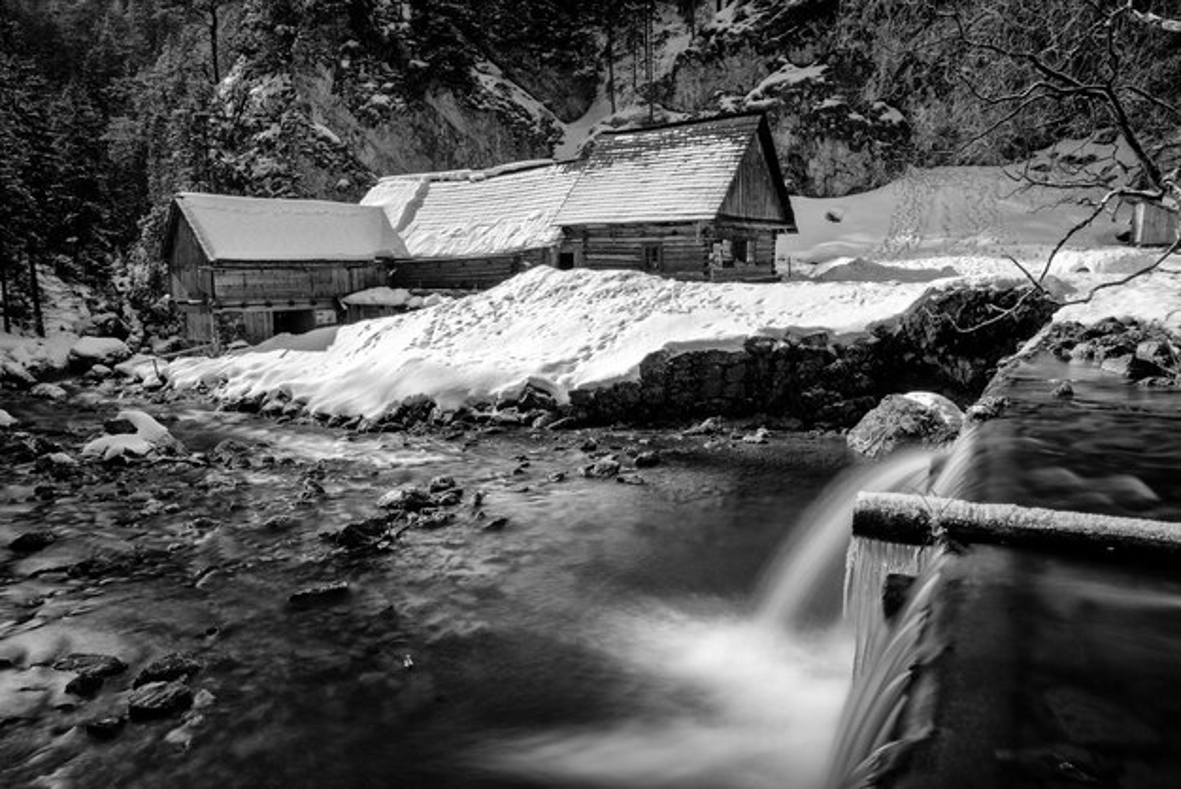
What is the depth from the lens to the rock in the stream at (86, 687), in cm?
662.9
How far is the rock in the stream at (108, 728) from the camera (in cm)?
594.5
